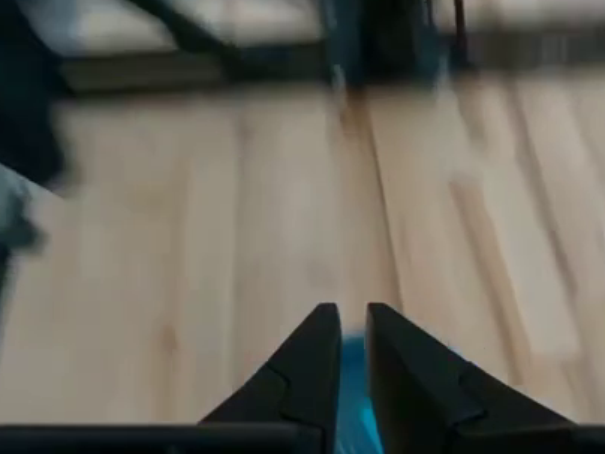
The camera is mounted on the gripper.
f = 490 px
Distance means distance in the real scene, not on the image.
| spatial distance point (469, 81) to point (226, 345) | 38.8 cm |
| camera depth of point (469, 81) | 54.2 cm |
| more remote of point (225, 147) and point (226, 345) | point (225, 147) |
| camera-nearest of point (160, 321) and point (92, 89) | point (160, 321) |
